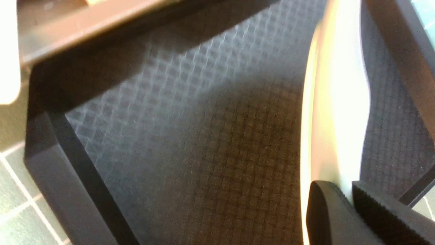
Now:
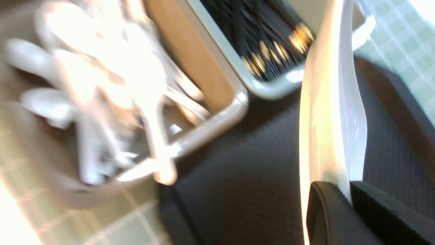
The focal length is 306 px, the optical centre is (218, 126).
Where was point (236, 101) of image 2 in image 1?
out of view
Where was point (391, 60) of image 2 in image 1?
out of view
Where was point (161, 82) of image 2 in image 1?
out of view
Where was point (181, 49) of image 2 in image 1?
out of view
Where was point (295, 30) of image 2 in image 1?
out of view
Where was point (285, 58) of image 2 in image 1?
out of view
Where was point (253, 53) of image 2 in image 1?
out of view
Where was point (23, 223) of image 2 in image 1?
out of view
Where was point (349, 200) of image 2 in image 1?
on the gripper
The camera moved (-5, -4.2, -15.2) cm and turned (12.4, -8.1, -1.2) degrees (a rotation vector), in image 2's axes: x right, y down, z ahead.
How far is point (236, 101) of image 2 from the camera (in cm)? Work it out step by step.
Same point in image 1: out of view, so can't triangulate
Depth by eye ≈ 35.4 cm
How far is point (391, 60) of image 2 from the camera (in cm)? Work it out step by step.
Same point in image 1: out of view, so can't triangulate
Depth by eye ≈ 55.7 cm
